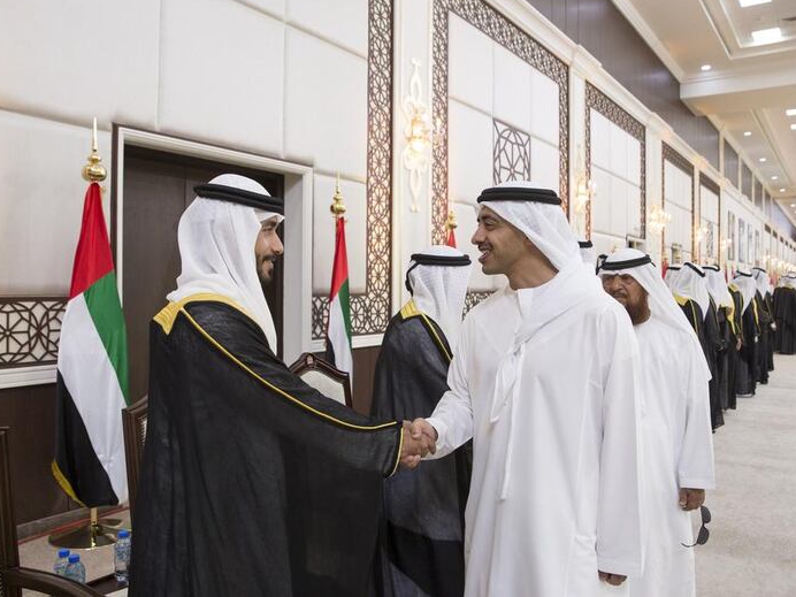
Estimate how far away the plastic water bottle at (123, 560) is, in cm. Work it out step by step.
Endpoints: (122, 529), (122, 585)
True size ≈ 18.3 cm
Size in pixels = 585 - 529 = 56 px
Focal length ≈ 660 px
Distance from the camera = focal length · true size / size in pixels = 660 · 18.3 / 56 = 215.7 cm
